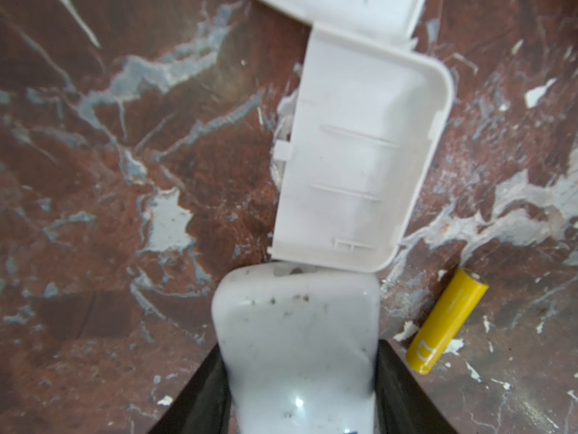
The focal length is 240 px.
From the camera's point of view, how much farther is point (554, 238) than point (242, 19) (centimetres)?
2.4 centimeters.
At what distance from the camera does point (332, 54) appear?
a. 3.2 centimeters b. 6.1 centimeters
b. 6.1 centimeters
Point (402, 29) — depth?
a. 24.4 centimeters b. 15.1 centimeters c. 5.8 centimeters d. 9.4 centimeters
c. 5.8 centimeters
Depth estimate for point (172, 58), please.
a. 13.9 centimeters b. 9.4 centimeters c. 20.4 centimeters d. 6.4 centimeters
d. 6.4 centimeters
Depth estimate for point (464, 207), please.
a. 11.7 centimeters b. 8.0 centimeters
b. 8.0 centimeters
